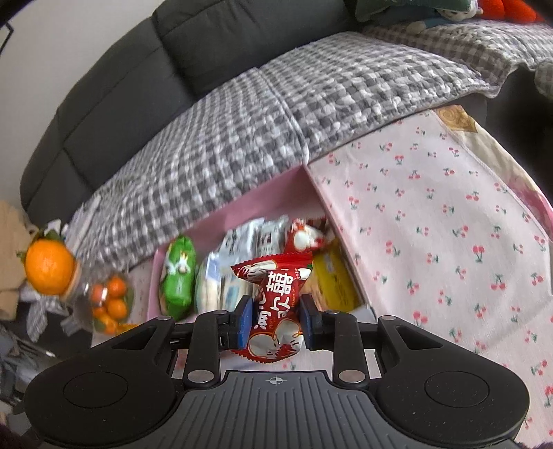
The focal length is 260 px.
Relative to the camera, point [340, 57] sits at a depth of 16.3 inches.
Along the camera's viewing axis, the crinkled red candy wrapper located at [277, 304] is 5.2 inches out.
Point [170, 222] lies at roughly 15.4 inches from the camera.
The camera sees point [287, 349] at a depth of 5.2 inches.
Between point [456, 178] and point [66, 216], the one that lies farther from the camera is point [66, 216].
